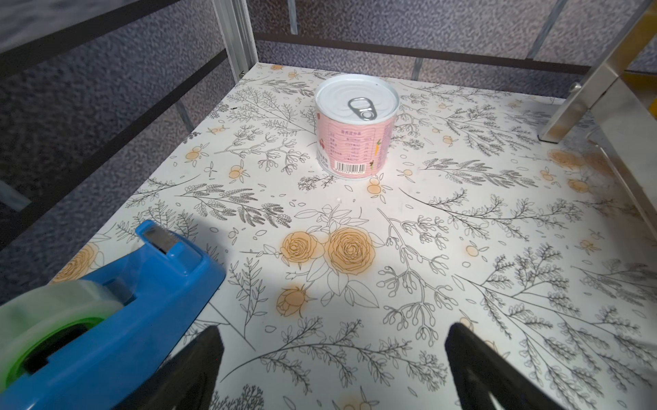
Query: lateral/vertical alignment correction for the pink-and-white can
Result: right: 1.9 centimeters, up: 5.9 centimeters
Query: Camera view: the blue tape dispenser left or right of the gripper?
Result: left
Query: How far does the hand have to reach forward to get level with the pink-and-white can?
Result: 12.5 centimeters
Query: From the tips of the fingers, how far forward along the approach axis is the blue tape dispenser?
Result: 2.2 centimeters
